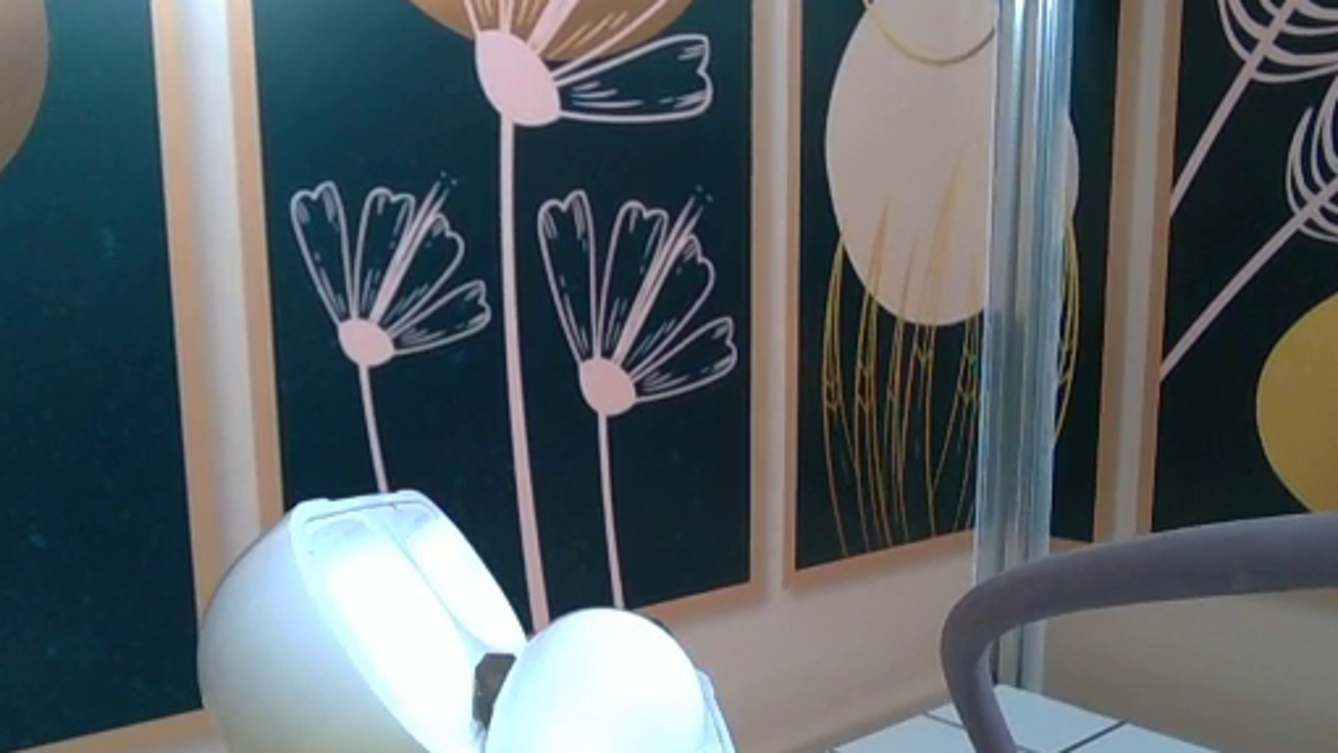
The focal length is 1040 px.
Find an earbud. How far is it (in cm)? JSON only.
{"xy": [599, 717], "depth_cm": 7.3}
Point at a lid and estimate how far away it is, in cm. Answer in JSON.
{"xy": [347, 633], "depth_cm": 7.1}
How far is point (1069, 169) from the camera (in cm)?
77.1
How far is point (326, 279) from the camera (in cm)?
48.8
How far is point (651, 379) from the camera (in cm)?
61.2
